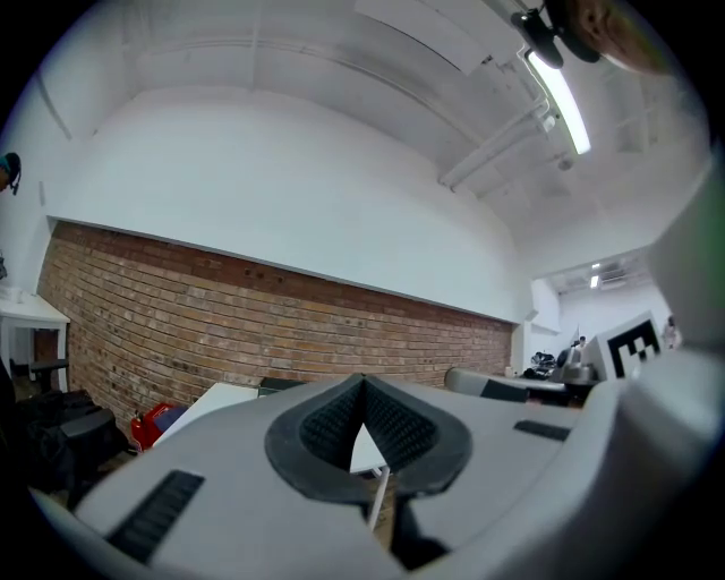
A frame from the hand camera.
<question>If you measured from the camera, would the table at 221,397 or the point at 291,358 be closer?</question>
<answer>Measured from the camera, the closer of the table at 221,397 and the point at 291,358 is the table at 221,397.</answer>
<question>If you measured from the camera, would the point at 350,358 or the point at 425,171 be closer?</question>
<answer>Measured from the camera, the closer of the point at 350,358 and the point at 425,171 is the point at 350,358.</answer>
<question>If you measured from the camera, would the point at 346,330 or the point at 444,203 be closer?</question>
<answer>Measured from the camera, the closer of the point at 346,330 and the point at 444,203 is the point at 346,330.</answer>
